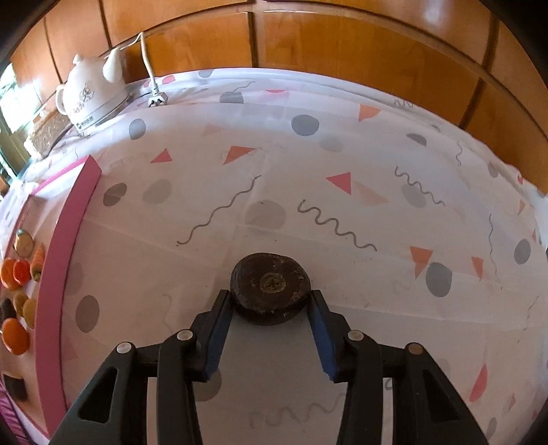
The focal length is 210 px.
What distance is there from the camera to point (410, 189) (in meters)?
0.168

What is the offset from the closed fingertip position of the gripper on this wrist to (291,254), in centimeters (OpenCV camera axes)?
(1.3, -2.6, 0.9)

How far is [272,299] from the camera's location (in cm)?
10.3

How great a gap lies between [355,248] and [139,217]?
0.560 ft

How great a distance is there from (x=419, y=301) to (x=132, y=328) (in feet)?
0.646

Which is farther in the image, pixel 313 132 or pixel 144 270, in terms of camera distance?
pixel 313 132

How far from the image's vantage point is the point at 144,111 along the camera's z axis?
0.206 meters

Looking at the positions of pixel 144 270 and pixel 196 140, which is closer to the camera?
pixel 144 270

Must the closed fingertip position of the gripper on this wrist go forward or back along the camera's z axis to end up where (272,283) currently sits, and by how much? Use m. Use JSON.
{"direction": "back", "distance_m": 0.022}

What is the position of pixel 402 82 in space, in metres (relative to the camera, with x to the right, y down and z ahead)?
(0.207, -0.243, 0.209)

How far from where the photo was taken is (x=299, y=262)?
13.5cm

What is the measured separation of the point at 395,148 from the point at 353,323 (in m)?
0.188

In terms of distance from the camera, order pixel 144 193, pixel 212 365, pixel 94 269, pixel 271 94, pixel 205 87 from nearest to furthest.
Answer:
1. pixel 212 365
2. pixel 94 269
3. pixel 144 193
4. pixel 271 94
5. pixel 205 87

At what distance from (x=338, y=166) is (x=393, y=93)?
217mm

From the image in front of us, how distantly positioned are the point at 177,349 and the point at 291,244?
0.098 metres

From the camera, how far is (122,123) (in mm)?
207

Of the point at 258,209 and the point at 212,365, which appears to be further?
the point at 258,209

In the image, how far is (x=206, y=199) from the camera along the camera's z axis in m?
0.161

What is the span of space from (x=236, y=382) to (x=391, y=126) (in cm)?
27.1

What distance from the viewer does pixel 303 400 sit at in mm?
91

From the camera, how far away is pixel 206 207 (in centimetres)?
15.7

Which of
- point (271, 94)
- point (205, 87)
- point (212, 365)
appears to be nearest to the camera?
point (212, 365)

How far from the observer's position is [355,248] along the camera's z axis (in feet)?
0.456

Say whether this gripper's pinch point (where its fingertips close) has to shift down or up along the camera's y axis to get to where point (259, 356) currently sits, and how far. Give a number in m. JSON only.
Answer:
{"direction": "down", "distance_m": 0.029}

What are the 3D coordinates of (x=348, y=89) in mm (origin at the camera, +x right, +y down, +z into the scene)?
(119, -223, 241)

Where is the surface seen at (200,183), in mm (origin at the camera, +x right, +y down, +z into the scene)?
(-59, -47, 170)

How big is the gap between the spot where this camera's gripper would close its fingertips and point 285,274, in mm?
27
